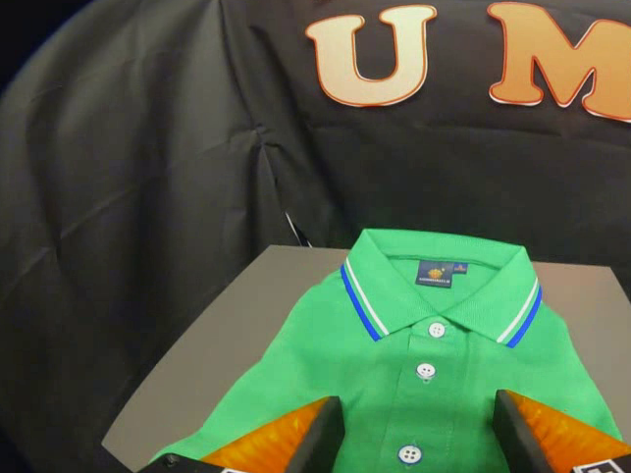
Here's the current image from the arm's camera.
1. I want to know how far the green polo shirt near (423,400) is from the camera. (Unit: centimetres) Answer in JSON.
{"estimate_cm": 13.3}
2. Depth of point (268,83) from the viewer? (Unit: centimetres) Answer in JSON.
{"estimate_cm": 88.3}
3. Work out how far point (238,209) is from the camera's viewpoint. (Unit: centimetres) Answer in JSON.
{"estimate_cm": 95.5}
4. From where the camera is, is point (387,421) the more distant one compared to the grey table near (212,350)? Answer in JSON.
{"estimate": false}
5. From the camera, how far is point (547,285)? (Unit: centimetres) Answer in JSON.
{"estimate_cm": 22.7}
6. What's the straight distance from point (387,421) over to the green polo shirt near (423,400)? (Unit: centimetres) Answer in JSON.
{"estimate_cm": 2.2}
